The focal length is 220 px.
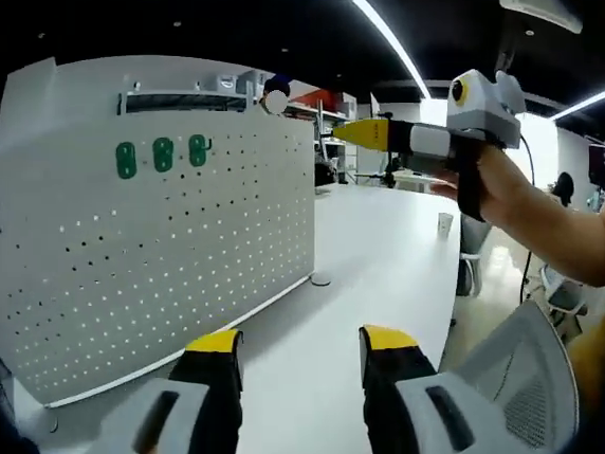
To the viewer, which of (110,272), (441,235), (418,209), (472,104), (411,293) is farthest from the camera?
(418,209)

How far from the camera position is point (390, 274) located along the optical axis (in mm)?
553

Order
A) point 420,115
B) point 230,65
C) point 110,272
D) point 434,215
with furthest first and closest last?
point 420,115
point 230,65
point 434,215
point 110,272

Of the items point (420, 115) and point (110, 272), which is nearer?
point (110, 272)

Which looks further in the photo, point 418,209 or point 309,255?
point 418,209

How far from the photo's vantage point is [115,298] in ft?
0.677

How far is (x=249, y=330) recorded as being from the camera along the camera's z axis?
0.375 meters

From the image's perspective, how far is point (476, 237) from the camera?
80.8 cm

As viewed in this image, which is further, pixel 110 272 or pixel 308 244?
pixel 308 244

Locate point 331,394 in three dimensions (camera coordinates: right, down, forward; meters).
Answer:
(0.042, 0.233, 0.247)

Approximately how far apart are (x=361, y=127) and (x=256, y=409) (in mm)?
345

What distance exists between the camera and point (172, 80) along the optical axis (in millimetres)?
2019

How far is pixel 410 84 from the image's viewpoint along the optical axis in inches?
147.11

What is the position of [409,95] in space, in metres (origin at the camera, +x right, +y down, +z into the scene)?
(2.582, -3.125, 4.236)

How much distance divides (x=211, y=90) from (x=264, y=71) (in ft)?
4.539

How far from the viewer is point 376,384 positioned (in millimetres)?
64

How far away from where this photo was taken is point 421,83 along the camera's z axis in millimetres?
3127

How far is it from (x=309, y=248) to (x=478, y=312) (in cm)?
171.3

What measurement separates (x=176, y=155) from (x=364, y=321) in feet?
1.385

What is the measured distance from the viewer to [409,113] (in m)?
4.421

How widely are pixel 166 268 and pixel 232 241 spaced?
0.387 feet

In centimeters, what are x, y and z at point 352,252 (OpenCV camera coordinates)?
(15.7, 7.9, 68.7)

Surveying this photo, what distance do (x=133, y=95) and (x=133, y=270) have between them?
2159 mm
